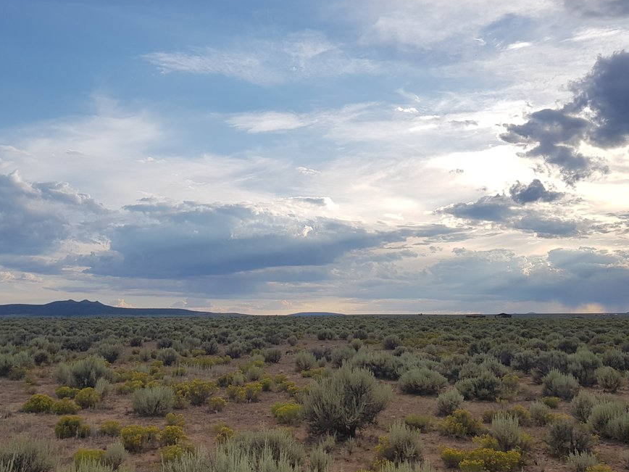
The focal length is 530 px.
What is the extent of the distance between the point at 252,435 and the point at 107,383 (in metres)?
9.36

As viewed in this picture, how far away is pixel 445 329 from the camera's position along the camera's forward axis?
41.4m

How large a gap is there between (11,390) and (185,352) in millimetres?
9799

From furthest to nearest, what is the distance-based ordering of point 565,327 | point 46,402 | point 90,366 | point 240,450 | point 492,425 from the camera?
1. point 565,327
2. point 90,366
3. point 46,402
4. point 492,425
5. point 240,450

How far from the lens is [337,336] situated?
36315 millimetres

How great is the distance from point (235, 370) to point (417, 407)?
853cm

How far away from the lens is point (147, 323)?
52.4m

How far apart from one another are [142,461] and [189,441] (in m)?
1.36

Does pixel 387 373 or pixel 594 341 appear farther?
pixel 594 341

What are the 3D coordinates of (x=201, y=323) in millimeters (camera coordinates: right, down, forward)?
(-11609, 8965, 54398)

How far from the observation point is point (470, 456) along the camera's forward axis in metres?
10.2

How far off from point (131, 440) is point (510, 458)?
7.26 metres

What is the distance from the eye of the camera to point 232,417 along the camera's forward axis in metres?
14.0

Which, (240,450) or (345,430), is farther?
(345,430)

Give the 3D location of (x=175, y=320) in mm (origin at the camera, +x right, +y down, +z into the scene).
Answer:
(-17616, 10639, 66582)

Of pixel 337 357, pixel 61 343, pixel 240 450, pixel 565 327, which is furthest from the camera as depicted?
pixel 565 327

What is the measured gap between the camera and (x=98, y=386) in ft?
53.2

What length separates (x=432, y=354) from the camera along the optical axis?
82.2 feet

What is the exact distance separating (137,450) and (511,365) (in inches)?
624

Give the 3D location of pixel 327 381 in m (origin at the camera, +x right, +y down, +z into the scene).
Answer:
(0.31, 3.57, 13.20)

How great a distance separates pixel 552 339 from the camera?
30307 mm

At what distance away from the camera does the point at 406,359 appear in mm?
21417

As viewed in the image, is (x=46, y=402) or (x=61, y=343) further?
(x=61, y=343)
